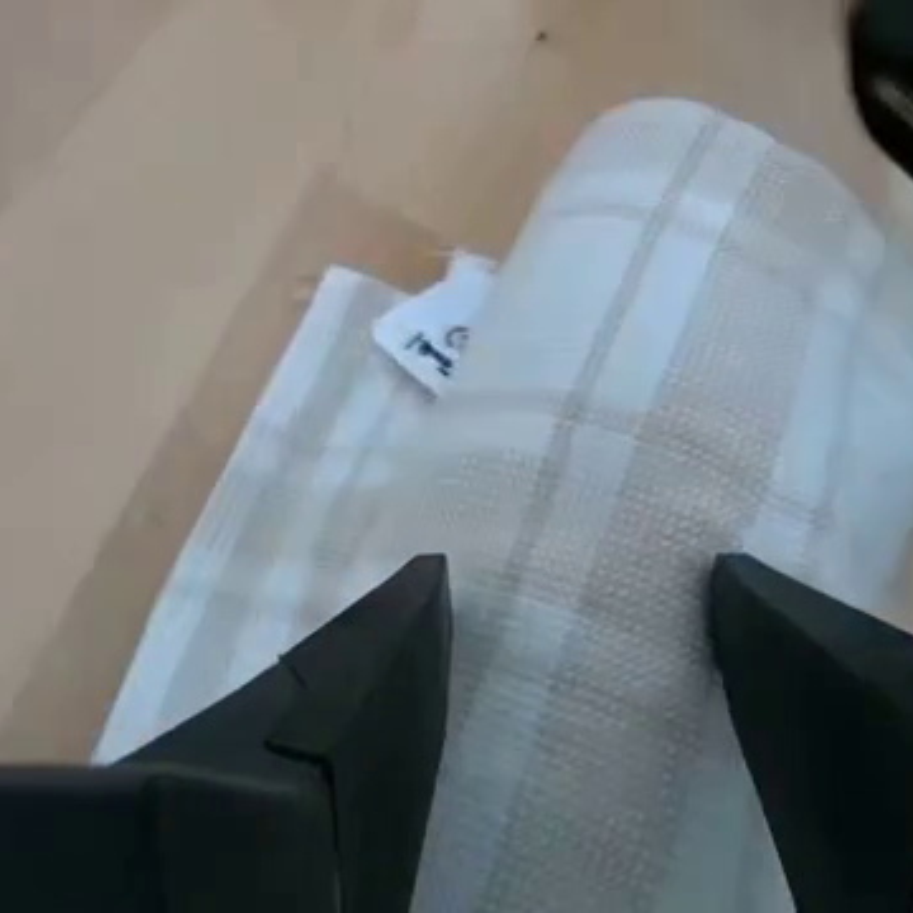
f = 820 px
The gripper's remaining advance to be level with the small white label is 8.5 cm.
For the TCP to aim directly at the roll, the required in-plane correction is 2.1 cm to the right and 2.4 cm up.
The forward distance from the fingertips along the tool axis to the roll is 2.9 cm.
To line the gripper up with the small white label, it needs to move 2.9 cm to the left.
